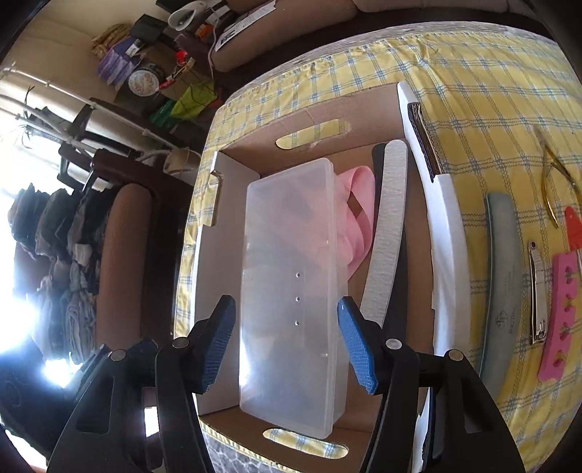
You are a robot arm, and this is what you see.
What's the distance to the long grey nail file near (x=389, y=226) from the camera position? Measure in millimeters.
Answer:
146
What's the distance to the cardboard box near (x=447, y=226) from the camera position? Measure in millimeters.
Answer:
80
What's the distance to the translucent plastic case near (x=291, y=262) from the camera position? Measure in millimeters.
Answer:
142
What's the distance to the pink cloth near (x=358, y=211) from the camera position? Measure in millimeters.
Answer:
156
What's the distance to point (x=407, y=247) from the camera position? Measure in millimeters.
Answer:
141
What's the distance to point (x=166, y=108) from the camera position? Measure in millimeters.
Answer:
1094
